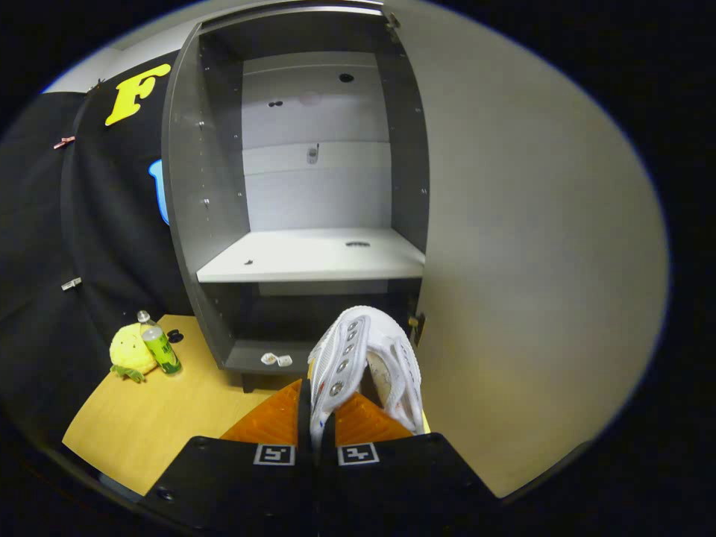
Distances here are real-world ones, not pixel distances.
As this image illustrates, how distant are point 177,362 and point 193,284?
1.164 ft

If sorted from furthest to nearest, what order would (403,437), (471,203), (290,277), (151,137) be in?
1. (151,137)
2. (290,277)
3. (471,203)
4. (403,437)

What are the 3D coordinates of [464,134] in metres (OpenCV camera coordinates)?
(0.122, -0.164, 0.209)

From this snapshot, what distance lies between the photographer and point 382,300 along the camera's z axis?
611mm

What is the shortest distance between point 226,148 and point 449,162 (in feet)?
1.313

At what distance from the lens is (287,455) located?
0.057m

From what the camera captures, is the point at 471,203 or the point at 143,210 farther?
the point at 143,210

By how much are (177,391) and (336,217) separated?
0.623 meters

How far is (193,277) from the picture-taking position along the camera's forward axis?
28.7 centimetres

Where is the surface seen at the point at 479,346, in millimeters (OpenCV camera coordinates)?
(131, 90, 223)

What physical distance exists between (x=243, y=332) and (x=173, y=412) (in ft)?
0.944

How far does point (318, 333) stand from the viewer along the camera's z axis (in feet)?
1.565

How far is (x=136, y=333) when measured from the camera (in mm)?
398

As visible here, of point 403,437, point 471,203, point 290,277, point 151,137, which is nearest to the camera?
point 403,437

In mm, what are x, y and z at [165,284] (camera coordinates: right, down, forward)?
(-607, 53, 604)

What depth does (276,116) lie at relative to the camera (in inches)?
17.20

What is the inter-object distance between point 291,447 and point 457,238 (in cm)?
26.9

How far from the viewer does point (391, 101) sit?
0.407 meters

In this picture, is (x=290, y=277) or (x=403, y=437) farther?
(x=290, y=277)

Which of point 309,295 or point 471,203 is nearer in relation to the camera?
point 471,203

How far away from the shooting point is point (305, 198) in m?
0.530

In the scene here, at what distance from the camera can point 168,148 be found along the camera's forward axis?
0.205 meters

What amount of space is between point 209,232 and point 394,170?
0.403m
